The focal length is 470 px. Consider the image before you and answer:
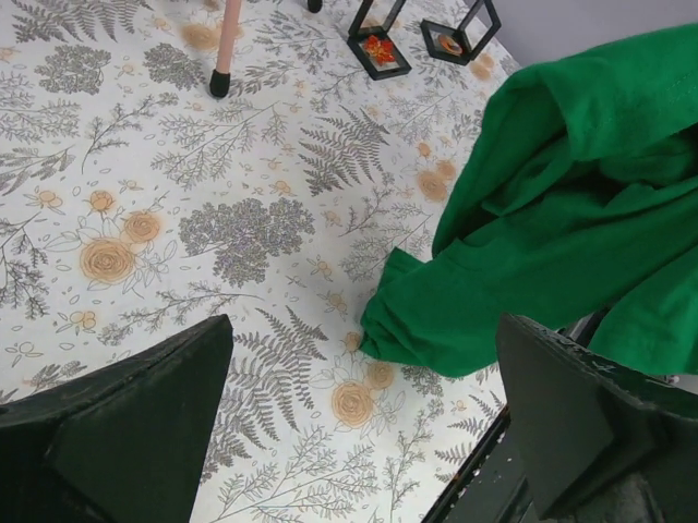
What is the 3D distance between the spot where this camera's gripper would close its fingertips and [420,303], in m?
0.192

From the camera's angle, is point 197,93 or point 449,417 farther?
point 197,93

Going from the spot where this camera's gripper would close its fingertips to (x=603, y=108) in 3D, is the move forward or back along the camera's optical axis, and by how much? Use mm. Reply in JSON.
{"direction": "forward", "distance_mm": 43}

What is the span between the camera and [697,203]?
0.691ft

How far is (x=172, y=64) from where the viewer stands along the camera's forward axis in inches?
19.56

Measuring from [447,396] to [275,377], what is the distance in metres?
0.173

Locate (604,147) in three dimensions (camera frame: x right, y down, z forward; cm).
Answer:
(11.2, -5.0, 19.9)

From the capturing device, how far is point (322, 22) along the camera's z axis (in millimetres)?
626

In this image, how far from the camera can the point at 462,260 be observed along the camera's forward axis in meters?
0.297

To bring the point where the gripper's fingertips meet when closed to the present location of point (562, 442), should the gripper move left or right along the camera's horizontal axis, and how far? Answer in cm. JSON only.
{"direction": "right", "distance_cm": 4.0}

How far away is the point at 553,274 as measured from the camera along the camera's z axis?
0.261m

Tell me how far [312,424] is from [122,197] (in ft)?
0.832

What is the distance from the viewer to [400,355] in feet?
1.353

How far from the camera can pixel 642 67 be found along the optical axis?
188mm

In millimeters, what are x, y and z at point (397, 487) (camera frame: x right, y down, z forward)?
(42, 195, 398)

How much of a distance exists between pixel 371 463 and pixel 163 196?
0.978ft

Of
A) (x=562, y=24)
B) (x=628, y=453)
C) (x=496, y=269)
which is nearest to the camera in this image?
(x=628, y=453)

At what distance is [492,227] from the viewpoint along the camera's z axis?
28.2cm

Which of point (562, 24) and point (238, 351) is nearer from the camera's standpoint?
point (238, 351)

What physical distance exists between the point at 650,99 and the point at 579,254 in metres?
0.086

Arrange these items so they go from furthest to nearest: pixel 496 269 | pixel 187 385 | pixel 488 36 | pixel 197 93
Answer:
pixel 488 36
pixel 197 93
pixel 496 269
pixel 187 385

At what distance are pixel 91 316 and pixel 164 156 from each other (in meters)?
0.165

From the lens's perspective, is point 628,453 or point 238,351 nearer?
point 628,453

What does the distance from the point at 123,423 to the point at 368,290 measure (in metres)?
0.392

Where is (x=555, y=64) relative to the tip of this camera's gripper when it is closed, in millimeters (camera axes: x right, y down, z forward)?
(87, -108, 55)

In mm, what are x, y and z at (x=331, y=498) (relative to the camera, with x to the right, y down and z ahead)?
(-14, 190, 373)

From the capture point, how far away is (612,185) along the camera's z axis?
23.6 cm
